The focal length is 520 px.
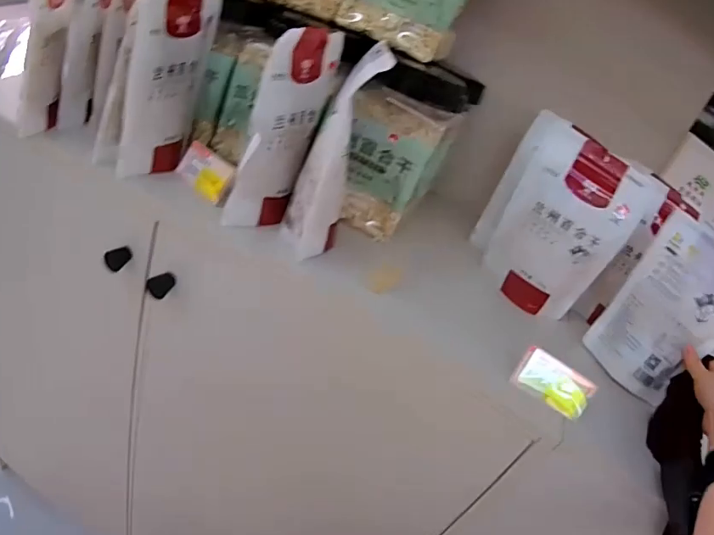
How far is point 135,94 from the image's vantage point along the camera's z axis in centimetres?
43.0

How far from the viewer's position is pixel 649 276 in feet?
1.672

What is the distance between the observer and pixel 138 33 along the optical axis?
1.298 ft

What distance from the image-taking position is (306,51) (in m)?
0.433

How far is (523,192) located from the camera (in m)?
0.558

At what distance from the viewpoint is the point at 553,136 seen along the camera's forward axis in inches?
21.23

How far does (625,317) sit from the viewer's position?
0.526 metres

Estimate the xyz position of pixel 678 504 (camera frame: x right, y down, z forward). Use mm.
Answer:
(293, 203, 371)

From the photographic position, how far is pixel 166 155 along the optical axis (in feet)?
1.662

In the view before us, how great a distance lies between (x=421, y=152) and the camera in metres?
0.513
